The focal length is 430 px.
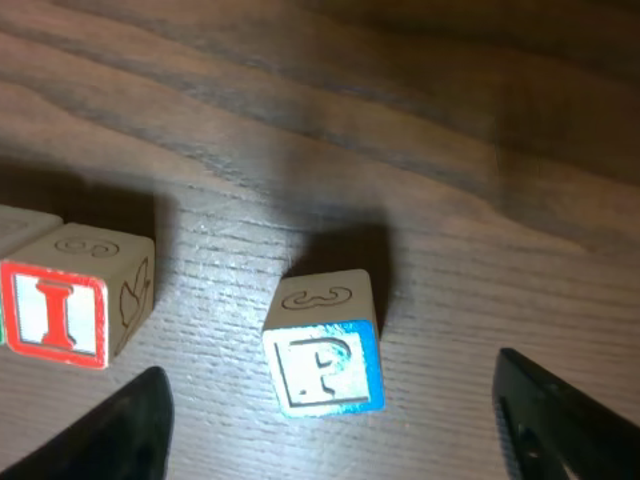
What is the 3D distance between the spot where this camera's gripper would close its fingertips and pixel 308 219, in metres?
0.06

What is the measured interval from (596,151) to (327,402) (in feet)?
0.34

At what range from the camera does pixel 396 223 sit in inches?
5.20

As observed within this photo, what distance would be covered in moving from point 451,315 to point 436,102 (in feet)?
0.22

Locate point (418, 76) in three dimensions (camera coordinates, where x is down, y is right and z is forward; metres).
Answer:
(-0.044, 0.027, 0.117)

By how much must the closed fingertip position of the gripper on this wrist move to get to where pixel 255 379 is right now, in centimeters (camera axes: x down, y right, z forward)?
(1.6, -2.3, 6.2)

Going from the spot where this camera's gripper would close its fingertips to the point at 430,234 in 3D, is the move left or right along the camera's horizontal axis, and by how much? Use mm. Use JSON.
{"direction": "right", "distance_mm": 34}

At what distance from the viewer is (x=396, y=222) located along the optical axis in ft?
0.43

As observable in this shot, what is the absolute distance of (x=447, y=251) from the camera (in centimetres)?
13.4

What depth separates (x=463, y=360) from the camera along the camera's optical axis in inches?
5.81

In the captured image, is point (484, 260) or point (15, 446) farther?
point (15, 446)

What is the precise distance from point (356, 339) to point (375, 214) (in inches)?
1.54

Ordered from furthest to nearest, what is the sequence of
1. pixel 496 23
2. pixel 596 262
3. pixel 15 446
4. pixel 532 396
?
pixel 15 446 → pixel 596 262 → pixel 496 23 → pixel 532 396

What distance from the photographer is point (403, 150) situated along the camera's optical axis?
0.12 metres

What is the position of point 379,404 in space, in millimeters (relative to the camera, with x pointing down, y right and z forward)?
(46, 17, 120)

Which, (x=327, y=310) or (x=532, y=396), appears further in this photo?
(x=327, y=310)

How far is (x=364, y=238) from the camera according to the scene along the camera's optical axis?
13.5 cm

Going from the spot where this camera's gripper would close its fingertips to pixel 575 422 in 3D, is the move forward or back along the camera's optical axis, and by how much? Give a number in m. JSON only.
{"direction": "back", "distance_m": 0.029}

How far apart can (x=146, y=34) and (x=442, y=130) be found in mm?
86

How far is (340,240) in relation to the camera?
0.14 m

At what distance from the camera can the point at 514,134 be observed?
12.0 centimetres

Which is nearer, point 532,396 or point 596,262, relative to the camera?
point 532,396

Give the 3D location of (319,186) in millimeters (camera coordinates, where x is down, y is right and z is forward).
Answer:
(-16, 0, 130)

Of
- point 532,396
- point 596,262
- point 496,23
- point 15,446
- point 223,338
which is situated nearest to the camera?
point 532,396

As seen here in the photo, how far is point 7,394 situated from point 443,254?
0.574 ft

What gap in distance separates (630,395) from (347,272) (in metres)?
0.11

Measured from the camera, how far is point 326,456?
168mm
